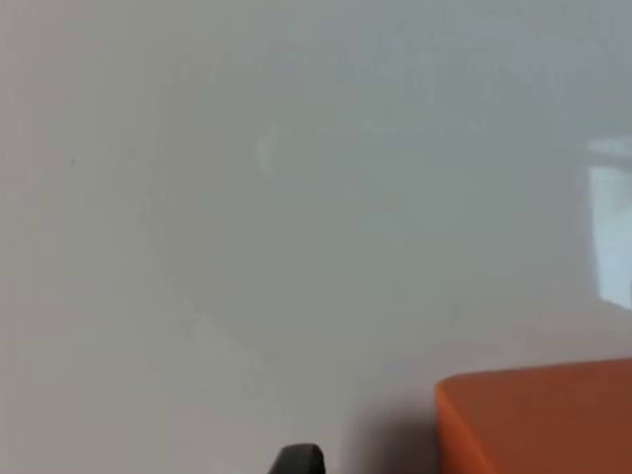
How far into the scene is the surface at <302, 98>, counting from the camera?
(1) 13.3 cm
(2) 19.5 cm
(1) 13.3 cm

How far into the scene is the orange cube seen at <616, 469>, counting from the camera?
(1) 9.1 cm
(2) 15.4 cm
(1) 9.1 cm

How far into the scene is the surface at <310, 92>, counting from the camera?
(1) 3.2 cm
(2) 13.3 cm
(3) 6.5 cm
(2) 13.3 cm

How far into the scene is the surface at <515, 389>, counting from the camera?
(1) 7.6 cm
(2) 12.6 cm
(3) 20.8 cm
(2) 12.6 cm

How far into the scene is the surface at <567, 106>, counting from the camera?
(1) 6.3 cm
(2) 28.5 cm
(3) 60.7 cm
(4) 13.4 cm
(4) 13.4 cm

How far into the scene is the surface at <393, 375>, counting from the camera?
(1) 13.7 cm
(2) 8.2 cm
(1) 13.7 cm

